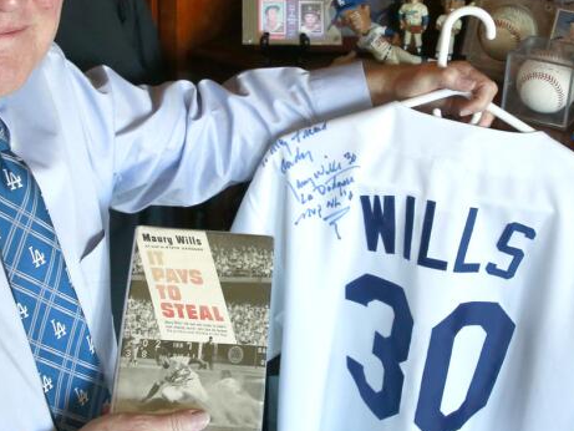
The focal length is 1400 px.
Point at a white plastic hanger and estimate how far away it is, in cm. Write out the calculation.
Location: (443, 62)
Endpoints: (450, 14), (478, 120)
Apparent size = √((478 − 450)² + (120 − 14)²) = 110 px
Actual size ≈ 11.9 cm
Distance from the camera = focal length × actual size ÷ apparent size = 1400 × 11.9 ÷ 110 = 151.5 cm
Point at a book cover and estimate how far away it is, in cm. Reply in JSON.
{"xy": [199, 330], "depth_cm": 145.4}
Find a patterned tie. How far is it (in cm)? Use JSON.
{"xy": [47, 309], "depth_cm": 144.2}
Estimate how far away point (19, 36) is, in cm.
133.8
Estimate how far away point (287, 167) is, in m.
1.549
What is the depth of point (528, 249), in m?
1.507
